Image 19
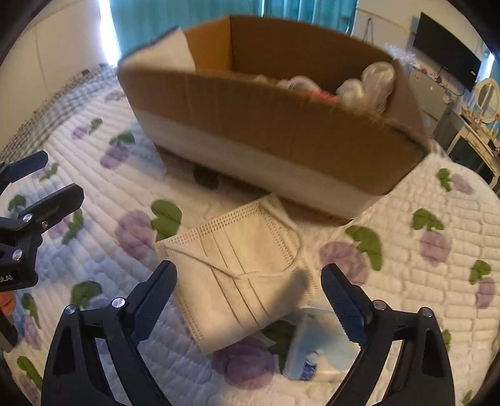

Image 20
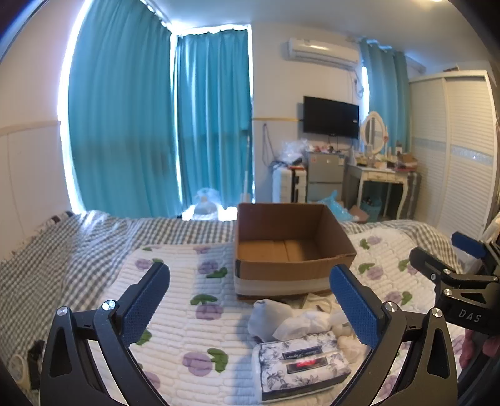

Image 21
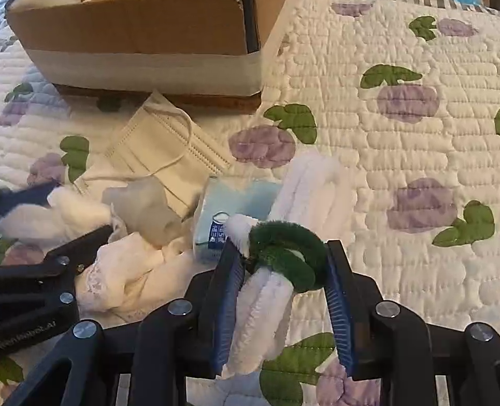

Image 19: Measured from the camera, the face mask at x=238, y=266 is 129 millimeters away.
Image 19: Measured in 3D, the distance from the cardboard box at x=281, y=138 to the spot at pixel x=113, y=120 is 288 millimeters.
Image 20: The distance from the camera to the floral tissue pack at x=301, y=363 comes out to 172 millimeters.
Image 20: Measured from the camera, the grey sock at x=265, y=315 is 255 millimeters away.
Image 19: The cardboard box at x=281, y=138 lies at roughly 94 millimeters from the camera.
